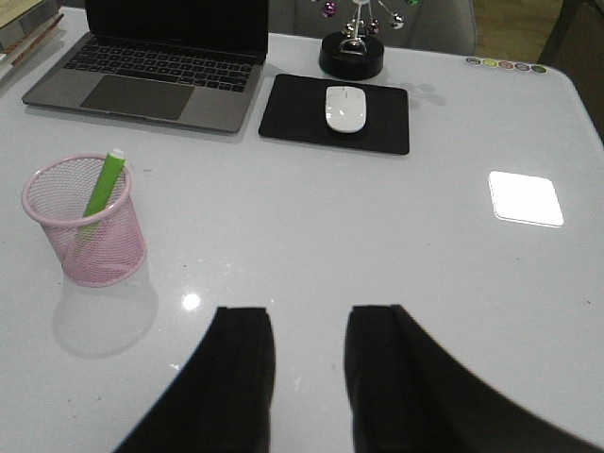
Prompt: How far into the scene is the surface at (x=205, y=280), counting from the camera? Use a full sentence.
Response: Judging by eye, the surface at (x=205, y=280) is 47.1 centimetres from the camera.

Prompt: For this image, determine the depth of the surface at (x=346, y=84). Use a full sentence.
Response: In camera coordinates, the surface at (x=346, y=84) has a depth of 73.4 centimetres.

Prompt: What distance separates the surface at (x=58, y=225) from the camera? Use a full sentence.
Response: The distance from the camera to the surface at (x=58, y=225) is 38.5 centimetres.

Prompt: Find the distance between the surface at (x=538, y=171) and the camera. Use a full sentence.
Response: Relative to the camera, the surface at (x=538, y=171) sits at a depth of 61.8 centimetres.

